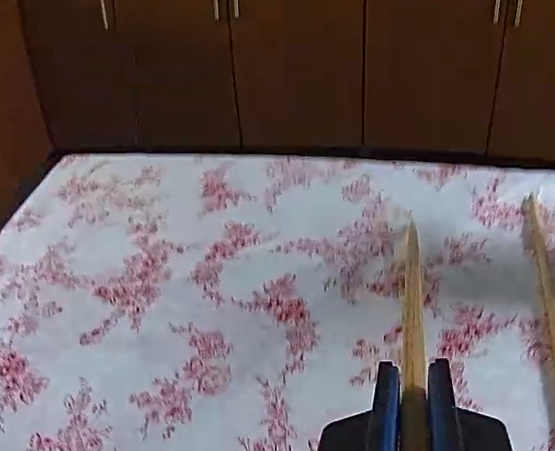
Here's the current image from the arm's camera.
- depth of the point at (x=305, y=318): 27 cm
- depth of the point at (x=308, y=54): 138 cm
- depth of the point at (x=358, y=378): 24 cm
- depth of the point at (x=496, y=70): 127 cm
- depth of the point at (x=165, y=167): 41 cm
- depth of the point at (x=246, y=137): 159 cm
